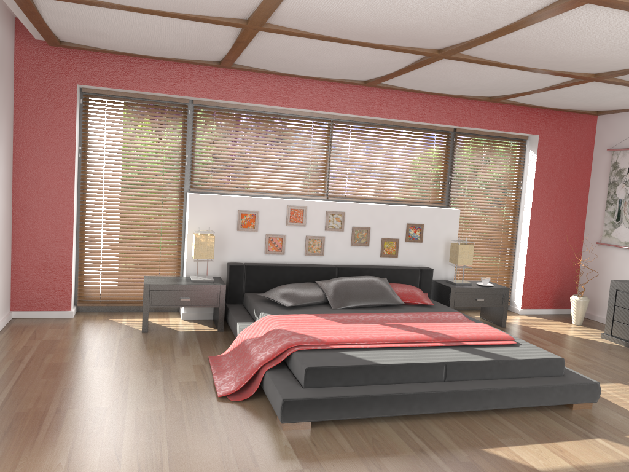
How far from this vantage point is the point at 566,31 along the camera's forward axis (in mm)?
3174

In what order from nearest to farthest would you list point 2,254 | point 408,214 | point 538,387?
point 538,387 < point 2,254 < point 408,214

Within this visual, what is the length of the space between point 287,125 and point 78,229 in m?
2.26

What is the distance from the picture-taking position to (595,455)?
2.98 meters

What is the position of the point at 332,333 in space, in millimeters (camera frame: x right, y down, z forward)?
(120, 667, 3732)

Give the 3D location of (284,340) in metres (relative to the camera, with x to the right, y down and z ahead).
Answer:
(-0.20, 0.68, 3.57)

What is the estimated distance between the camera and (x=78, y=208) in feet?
16.8

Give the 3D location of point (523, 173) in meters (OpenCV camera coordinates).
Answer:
(2.49, -0.75, 6.49)

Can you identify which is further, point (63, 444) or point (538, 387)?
point (538, 387)

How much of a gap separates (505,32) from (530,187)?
341cm

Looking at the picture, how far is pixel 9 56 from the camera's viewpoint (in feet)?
14.7

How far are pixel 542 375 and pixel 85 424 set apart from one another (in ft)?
9.37

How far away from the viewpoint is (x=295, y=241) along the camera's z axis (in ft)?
17.9

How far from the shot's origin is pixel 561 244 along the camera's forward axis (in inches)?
257

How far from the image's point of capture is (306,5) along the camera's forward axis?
9.96ft

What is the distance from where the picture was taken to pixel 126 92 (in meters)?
5.08

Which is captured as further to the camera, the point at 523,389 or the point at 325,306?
the point at 325,306

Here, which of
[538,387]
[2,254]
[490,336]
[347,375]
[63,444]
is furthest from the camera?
[2,254]

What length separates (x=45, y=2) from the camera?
339 centimetres

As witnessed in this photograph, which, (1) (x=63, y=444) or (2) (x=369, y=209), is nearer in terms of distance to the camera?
(1) (x=63, y=444)

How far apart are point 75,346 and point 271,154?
258 cm

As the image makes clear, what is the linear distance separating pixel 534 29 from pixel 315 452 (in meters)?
2.69

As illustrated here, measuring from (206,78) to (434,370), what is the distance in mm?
3386
